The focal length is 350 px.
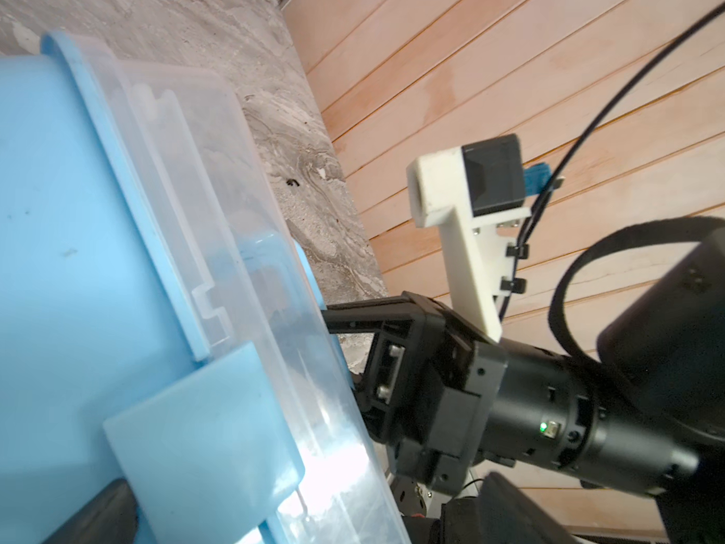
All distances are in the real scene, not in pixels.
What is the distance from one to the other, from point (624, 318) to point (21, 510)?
229 millimetres

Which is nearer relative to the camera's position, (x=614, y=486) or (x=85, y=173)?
(x=85, y=173)

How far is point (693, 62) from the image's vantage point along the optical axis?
49.8cm

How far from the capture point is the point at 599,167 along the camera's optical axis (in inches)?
21.67

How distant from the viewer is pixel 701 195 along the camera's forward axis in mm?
520

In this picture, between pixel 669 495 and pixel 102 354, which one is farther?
pixel 669 495

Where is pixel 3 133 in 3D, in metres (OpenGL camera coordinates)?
(-0.098, 0.036, -0.083)

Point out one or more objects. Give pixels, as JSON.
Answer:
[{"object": "latch", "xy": [204, 461]}]

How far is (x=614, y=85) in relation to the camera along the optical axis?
0.524m

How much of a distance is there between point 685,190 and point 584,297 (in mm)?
164

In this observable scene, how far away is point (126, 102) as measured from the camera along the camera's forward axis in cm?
10.7

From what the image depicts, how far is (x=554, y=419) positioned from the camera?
0.179m

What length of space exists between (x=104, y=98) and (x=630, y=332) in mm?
219

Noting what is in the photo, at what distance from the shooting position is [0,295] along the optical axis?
0.251 ft

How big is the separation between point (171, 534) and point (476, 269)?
0.493ft

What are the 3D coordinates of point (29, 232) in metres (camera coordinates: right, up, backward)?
(-0.091, 0.011, -0.083)

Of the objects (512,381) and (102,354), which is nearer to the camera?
(102,354)

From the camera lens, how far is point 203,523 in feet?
0.286
